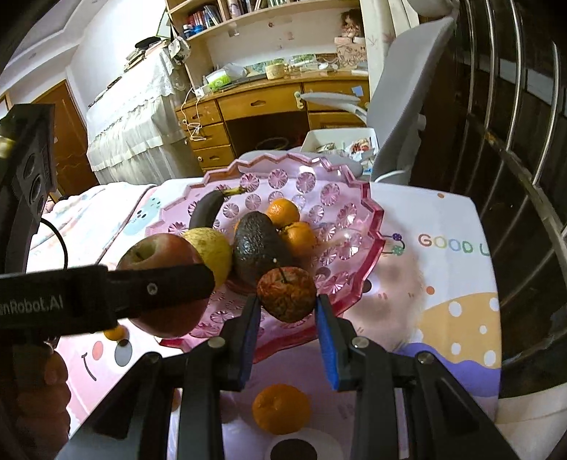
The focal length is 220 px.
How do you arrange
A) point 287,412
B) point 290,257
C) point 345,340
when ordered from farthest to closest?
point 290,257, point 287,412, point 345,340

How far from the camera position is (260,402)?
0.130m

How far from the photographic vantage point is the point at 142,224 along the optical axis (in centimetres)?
39.2

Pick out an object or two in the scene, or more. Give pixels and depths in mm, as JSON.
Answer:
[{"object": "small wrinkled red fruit", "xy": [286, 297], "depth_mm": 107}, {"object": "printed cloth", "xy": [450, 283], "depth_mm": 188}, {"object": "mandarin", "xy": [282, 409], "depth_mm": 120}]

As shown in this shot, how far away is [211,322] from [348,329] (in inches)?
5.55

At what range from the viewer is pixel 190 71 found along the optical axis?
1138mm

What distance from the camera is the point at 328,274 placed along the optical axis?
199mm

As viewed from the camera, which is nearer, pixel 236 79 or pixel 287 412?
pixel 287 412

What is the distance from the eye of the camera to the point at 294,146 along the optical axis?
4.544ft

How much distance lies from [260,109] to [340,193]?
981 millimetres

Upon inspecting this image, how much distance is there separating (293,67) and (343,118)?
0.510m

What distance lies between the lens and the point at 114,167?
4.957 feet

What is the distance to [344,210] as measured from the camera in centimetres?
23.6

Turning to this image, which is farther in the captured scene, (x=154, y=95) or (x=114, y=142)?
(x=114, y=142)

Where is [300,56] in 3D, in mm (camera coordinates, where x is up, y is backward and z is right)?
(1157, -1142, 107)

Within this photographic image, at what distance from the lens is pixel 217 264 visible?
19.6 centimetres

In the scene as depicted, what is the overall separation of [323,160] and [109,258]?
1.419ft

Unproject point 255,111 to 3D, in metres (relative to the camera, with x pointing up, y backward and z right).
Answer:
(0.619, -1.034, -0.145)
